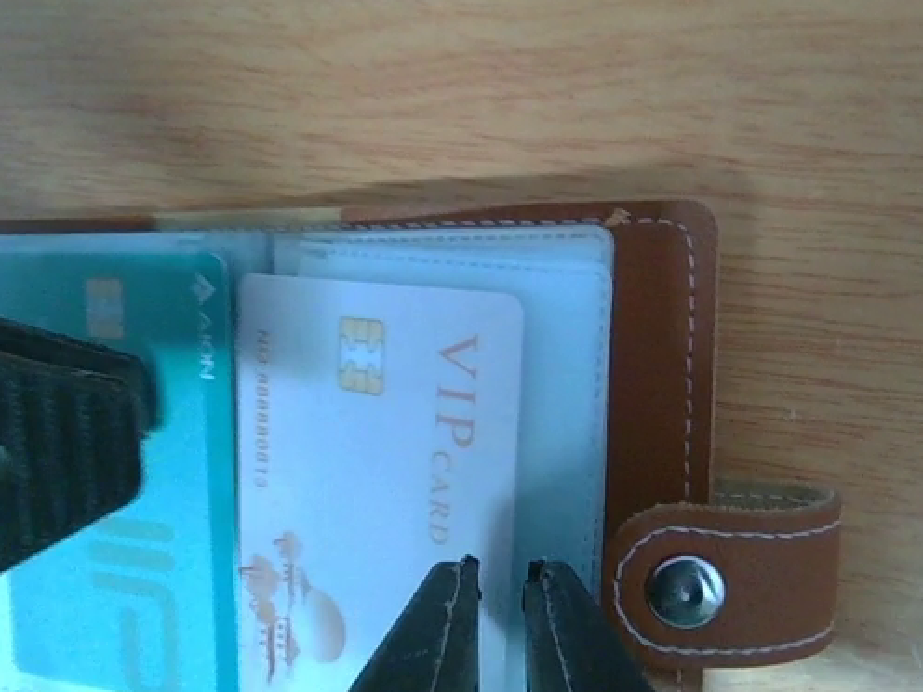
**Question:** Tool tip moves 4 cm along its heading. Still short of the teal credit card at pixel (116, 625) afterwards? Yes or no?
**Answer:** no

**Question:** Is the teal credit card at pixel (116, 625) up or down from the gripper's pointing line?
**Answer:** down

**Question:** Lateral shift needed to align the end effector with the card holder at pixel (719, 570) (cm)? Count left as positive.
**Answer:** -3

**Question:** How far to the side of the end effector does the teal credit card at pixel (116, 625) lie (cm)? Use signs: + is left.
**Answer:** 7

